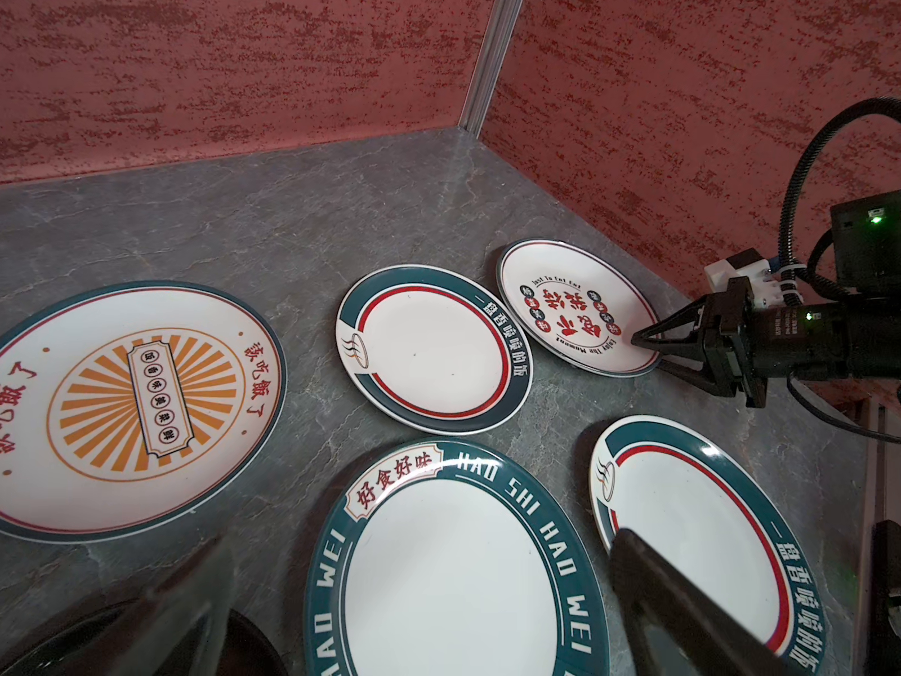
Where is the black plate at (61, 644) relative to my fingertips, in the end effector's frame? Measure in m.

Left by 0.160 m; down by 0.103 m; forward by 0.034 m.

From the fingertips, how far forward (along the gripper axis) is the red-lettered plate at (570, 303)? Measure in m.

~0.358 m.

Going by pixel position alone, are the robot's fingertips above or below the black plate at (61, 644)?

Above.

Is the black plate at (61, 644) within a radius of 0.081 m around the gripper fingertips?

No.

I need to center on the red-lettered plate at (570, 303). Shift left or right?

Right.

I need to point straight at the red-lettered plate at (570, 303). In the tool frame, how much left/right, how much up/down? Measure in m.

Right by 0.181 m; down by 0.084 m.

